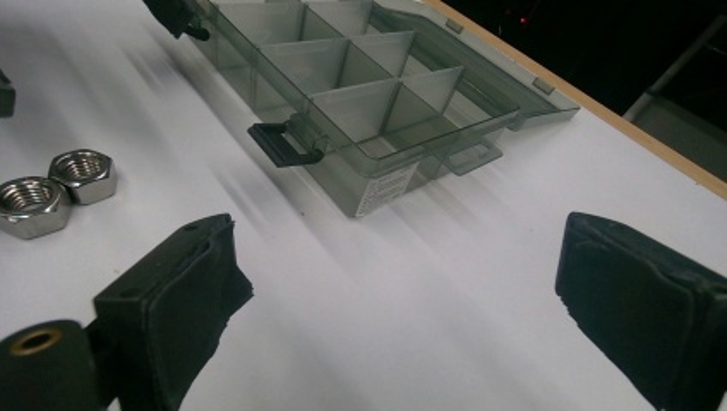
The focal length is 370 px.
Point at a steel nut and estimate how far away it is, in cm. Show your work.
Position in the image: (33, 197)
Opposite edges: (36, 177), (36, 237)
Size in the image = 237 - 177 = 60 px
Real size ≈ 2.4 cm
Depth = focal length * real size / size in the image = 370 * 2.4 / 60 = 14.8 cm
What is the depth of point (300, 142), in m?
0.18
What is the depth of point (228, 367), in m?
0.13
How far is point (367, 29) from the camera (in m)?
0.30
